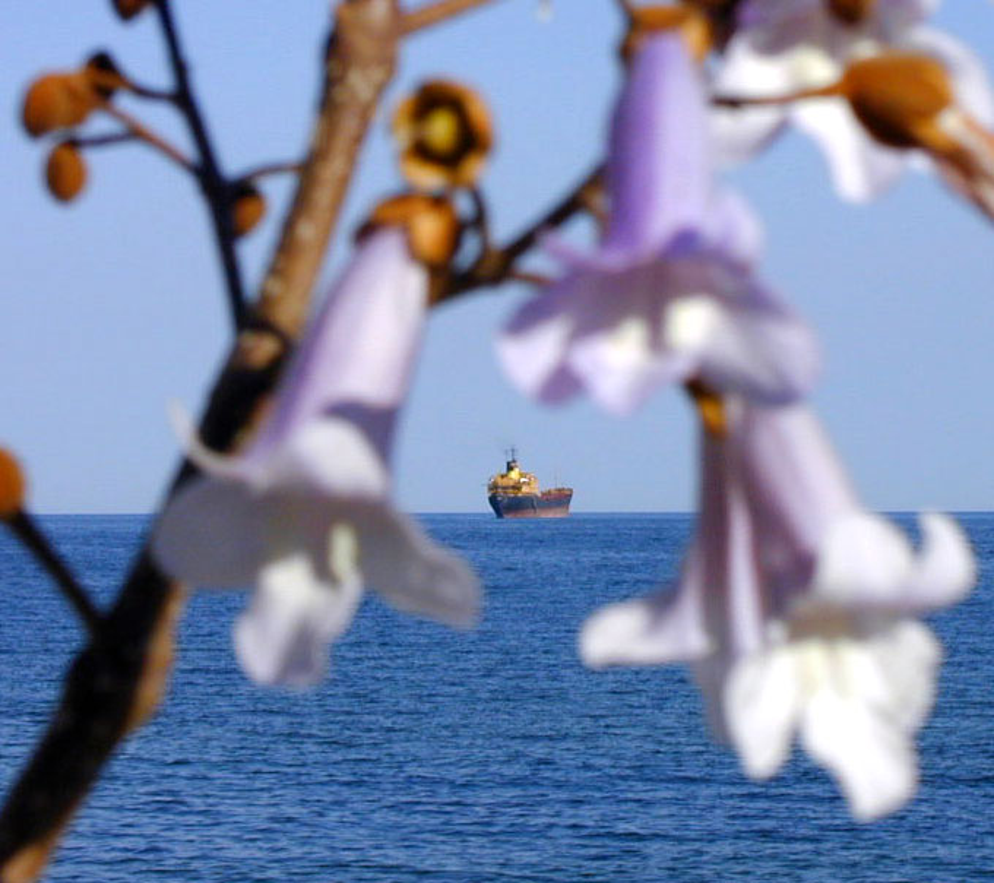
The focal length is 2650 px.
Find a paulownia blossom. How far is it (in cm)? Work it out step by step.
Location: (320, 486)
Endpoints: (268, 679), (395, 227)
Span in pixels = √((395 − 268)² + (679 − 227)²) = 470 px
True span ≈ 5.3 cm
Distance from the camera = focal length × true span / span in pixels = 2650 × 5.3 / 470 = 29.9 cm
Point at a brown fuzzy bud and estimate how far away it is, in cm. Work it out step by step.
Location: (898, 97)
Endpoints: (841, 82), (950, 105)
Span in pixels = √((950 − 841)² + (105 − 82)²) = 111 px
True span ≈ 1.3 cm
Distance from the camera = focal length × true span / span in pixels = 2650 × 1.3 / 111 = 31.0 cm
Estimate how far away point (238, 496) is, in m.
0.292
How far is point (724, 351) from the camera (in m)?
0.273
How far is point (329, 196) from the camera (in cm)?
33.3
